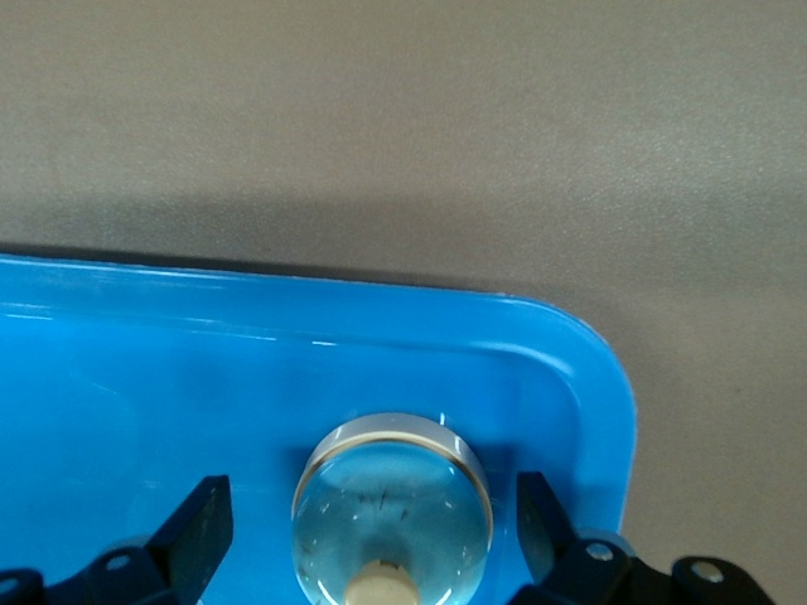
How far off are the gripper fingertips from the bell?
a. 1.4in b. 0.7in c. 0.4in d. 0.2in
a. 1.4in
